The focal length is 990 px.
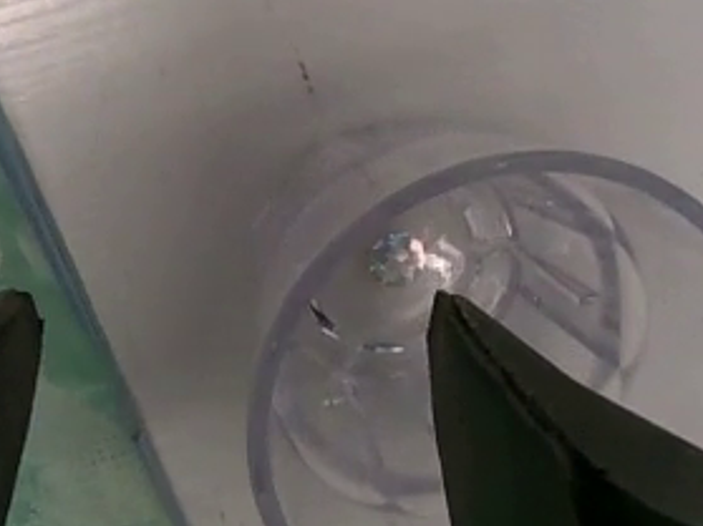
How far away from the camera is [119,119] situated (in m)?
0.21

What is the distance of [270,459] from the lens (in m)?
0.24

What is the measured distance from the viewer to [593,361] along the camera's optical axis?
26.6 cm

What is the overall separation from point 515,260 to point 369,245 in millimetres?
38

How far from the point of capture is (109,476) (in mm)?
236

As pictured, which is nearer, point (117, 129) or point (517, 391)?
point (517, 391)

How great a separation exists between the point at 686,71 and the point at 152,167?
0.13 m

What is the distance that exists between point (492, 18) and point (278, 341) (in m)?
0.09

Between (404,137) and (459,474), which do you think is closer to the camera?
(459,474)

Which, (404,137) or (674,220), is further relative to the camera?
(674,220)

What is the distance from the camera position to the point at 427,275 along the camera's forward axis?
0.784 feet

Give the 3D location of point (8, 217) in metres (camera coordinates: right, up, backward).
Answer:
(-0.075, 0.010, -0.211)

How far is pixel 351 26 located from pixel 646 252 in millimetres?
99

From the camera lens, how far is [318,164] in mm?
225

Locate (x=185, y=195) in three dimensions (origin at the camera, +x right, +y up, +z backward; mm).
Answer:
(-38, 15, -221)

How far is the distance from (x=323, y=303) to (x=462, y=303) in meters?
0.09

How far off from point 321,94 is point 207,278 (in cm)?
5.0

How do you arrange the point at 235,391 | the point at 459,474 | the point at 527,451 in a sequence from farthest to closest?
1. the point at 235,391
2. the point at 459,474
3. the point at 527,451

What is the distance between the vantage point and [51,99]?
0.685 ft

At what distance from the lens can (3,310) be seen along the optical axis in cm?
13.2

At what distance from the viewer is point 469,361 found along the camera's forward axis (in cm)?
12.6

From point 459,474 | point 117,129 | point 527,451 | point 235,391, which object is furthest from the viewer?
point 235,391

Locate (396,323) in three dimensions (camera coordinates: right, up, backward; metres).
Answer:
(0.011, -0.014, -0.242)
